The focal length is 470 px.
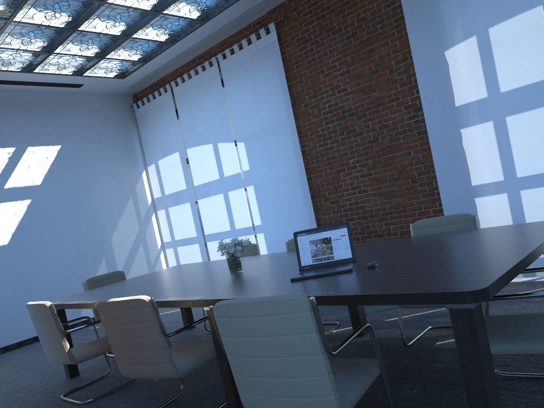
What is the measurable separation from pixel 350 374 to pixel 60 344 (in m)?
2.67

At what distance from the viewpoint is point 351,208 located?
624cm

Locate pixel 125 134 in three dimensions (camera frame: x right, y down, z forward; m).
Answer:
(-2.79, -1.69, 8.97)

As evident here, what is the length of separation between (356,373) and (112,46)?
6.12 metres

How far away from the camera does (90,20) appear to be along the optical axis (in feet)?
19.1

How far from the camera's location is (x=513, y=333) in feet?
7.88

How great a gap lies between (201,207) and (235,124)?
1.67 m

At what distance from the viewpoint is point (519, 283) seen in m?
4.83

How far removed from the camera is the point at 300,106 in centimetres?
652

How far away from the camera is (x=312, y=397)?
2001 millimetres

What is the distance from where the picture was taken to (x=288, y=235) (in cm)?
695

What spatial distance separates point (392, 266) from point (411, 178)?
3141mm

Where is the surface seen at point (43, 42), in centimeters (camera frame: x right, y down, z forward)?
(-298, -235, 613)

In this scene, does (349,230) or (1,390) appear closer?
(349,230)

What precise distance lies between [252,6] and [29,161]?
4333 mm

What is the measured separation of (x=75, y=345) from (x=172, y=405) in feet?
11.8

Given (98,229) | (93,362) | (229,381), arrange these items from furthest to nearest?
(98,229) > (93,362) > (229,381)

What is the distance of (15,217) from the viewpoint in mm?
7372

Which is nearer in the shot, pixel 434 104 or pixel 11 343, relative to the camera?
pixel 434 104

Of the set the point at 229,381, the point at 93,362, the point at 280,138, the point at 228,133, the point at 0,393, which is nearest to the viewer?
the point at 229,381

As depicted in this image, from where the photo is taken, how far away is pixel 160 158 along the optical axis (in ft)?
28.8

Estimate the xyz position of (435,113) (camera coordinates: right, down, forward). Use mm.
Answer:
(1813, -1210, 5207)

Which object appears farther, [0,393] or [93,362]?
[93,362]
